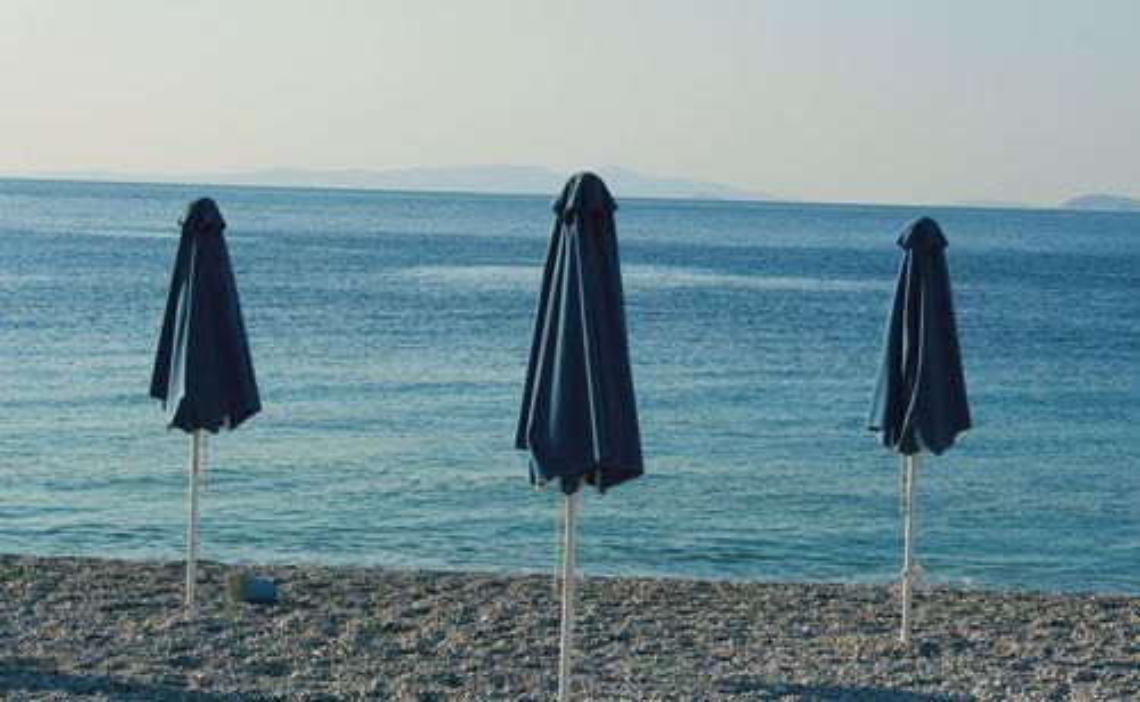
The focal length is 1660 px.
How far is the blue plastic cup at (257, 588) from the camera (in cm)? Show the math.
Endpoints: (229, 585), (279, 593)
Physical size ≈ 39.6 cm
Size in pixels = sqrt((279 - 229)^2 + (593 - 585)^2) = 51 px
Depth = focal length * physical size / size in pixels = 1660 * 39.6 / 51 = 1288.9 cm
